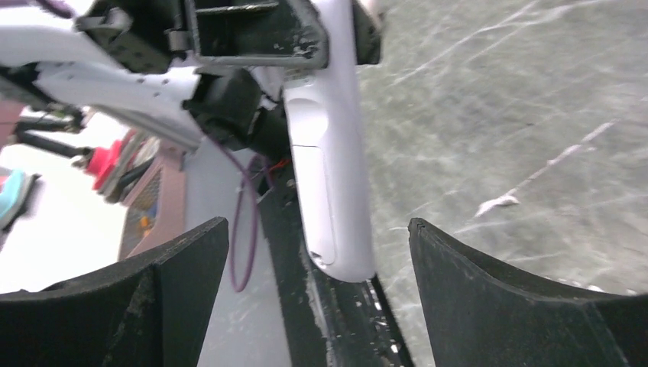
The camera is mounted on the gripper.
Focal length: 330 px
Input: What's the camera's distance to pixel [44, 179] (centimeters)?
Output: 260.9 cm
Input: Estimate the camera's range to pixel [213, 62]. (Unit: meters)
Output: 0.165 m
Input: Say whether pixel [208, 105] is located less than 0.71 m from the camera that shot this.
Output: Yes
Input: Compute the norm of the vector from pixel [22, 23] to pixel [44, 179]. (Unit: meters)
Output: 3.054 m
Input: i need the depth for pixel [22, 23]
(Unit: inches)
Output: 11.7 in
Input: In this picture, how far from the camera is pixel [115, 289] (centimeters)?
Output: 7.2 cm
